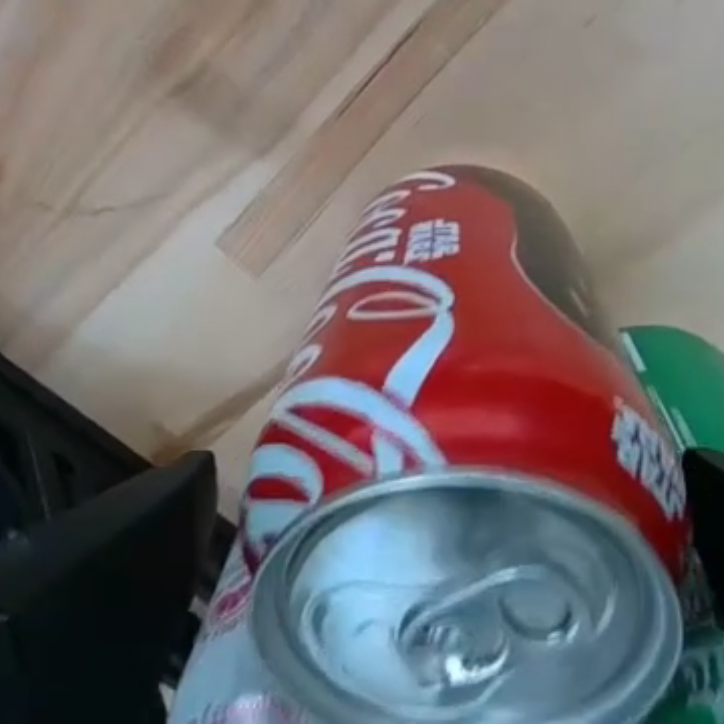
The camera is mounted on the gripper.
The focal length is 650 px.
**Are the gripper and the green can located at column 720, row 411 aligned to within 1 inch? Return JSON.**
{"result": false}

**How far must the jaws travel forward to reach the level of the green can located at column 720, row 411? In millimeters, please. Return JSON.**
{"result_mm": 40}

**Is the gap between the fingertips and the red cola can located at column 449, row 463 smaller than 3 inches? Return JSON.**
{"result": true}

